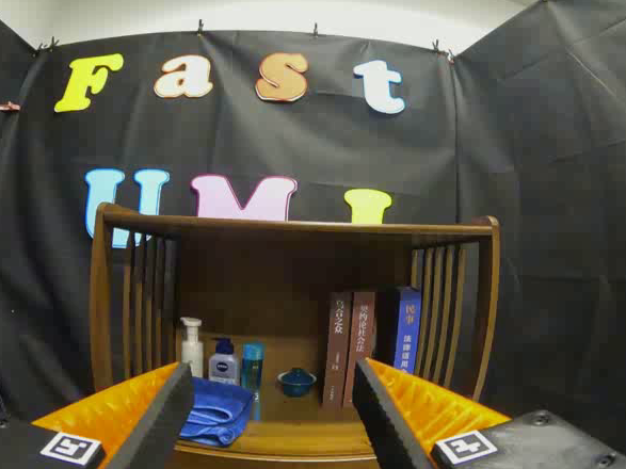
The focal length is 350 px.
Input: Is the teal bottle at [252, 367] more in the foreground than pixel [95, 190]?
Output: Yes.
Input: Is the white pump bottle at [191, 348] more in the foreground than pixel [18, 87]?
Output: Yes.
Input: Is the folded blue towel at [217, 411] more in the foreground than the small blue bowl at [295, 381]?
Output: Yes.
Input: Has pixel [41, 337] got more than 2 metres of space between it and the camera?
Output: No.
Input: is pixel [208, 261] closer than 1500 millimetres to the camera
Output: Yes.
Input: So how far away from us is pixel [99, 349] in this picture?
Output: 39.0 centimetres.
